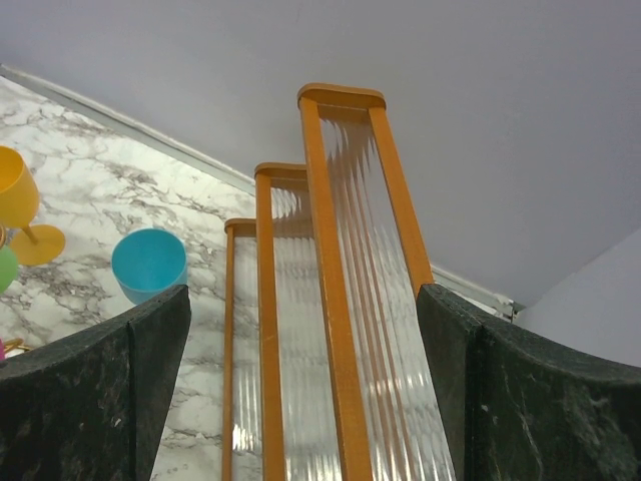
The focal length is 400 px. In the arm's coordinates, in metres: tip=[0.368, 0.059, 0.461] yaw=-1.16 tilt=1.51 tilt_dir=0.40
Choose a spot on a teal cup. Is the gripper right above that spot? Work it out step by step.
Teal cup: pixel (150, 256)
Where the gripper would land: (245, 457)
Offset right in the image ≈ -0.143 m
Offset up in the image ≈ 0.206 m
Image right, in the arm's axes = (cos(yaw), sin(yaw)) = (cos(-1.16), sin(-1.16)) = (0.399, -0.917)
Image up, in the arm's axes = (-sin(yaw), cos(yaw)) = (0.917, 0.399)
Move = offset right · image right + offset up · image up = -0.143 · (0.399, -0.917) + 0.206 · (0.917, 0.399) = (0.132, 0.213) m
Target = tip + move = (0.368, 0.059) + (0.132, 0.213) = (0.500, 0.272) m
Distance to move = √(0.132² + 0.213²) = 0.251 m
Lined up (within 0.02 m)? 0.251 ≥ 0.02, so no
